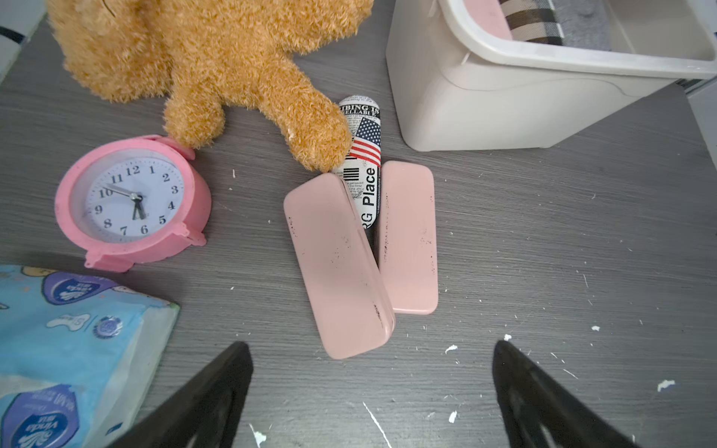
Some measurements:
Input: quick one: does the newspaper-print case at (366, 155) move right or left to get to the blue tissue packet at (69, 341)?
Output: Left
Input: The newspaper-print case at (366, 155): which way does the pink alarm clock at (131, 202) have to move to get there, right or left?
Output: Right
Input: To be at the blue tissue packet at (69, 341), must the newspaper-print case at (366, 155) go farther from the camera or closer to it?
Output: Closer
Input: What vertical direction in the picture is the pink alarm clock at (131, 202) from the blue tissue packet at (69, 341), up or down?
Output: Up
